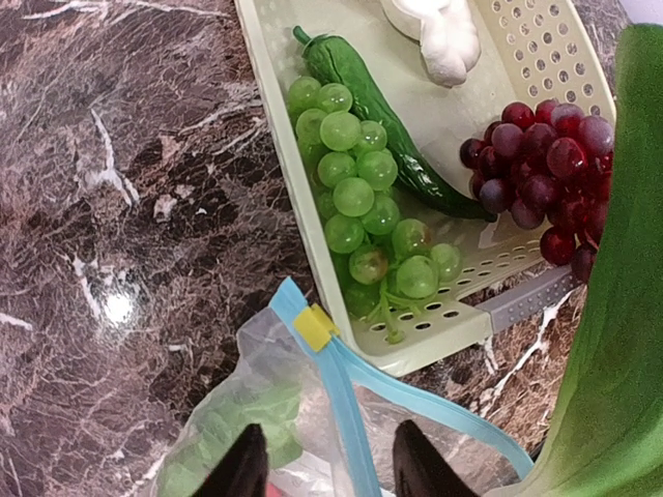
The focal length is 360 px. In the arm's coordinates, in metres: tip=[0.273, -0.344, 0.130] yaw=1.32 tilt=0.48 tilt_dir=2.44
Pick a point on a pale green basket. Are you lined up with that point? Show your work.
Pale green basket: at (456, 331)
Spot straight below the gripper: (289, 348)
Error right in the picture ≈ 0.060 m
Error up in the picture ≈ 0.020 m
Picture right, in the arm's axes = (cos(yaw), sin(yaw)) = (cos(1.32), sin(1.32)) = (0.248, 0.969)
Picture up, in the arm's axes = (-sin(yaw), cos(yaw)) = (-0.969, 0.248)
Move = error right · picture right + error up · picture up = 0.060 · (0.248, 0.969) + 0.020 · (-0.969, 0.248) = (-0.005, 0.063) m
New position = tip + move = (0.273, -0.344) + (-0.005, 0.063) = (0.268, -0.281) m
Distance to move = √((-0.005)² + 0.063²) = 0.063 m
Lined up (within 0.02 m)? 0.063 ≥ 0.02, so no
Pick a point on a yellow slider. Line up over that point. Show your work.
Yellow slider: at (314, 326)
Spot straight below the gripper: (289, 348)
Error right in the picture ≈ 0.001 m
Error up in the picture ≈ 0.028 m
Picture right, in the arm's axes = (cos(yaw), sin(yaw)) = (cos(1.32), sin(1.32)) = (0.248, 0.969)
Picture up, in the arm's axes = (-sin(yaw), cos(yaw)) = (-0.969, 0.248)
Move = error right · picture right + error up · picture up = 0.001 · (0.248, 0.969) + 0.028 · (-0.969, 0.248) = (-0.027, 0.008) m
New position = tip + move = (0.273, -0.344) + (-0.027, 0.008) = (0.246, -0.336) m
Distance to move = √((-0.027)² + 0.008²) = 0.028 m
Lined up before the move (within 0.02 m)? 0.028 ≥ 0.02, so no
